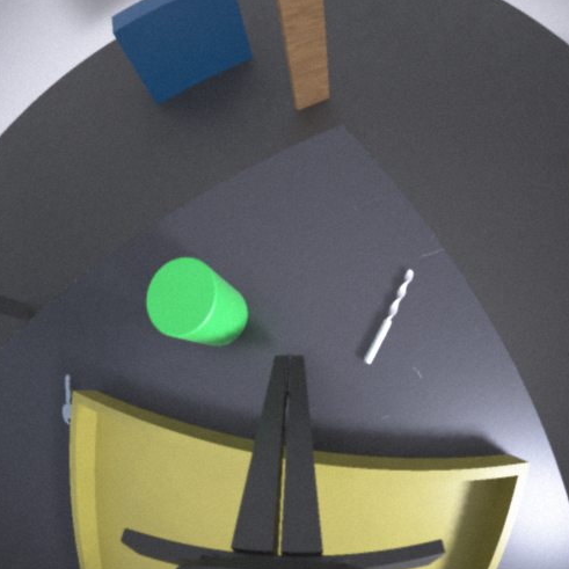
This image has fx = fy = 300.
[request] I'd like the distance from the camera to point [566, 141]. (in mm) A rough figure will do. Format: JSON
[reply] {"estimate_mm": 1156}
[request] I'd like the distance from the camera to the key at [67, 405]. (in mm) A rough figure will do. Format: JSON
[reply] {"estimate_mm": 189}
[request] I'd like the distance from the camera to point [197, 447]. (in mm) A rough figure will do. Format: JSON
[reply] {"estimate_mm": 147}
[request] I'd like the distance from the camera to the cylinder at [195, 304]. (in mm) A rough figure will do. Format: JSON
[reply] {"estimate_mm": 139}
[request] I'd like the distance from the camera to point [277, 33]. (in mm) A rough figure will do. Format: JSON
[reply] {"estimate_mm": 1769}
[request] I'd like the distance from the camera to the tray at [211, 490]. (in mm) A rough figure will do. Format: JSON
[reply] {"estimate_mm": 159}
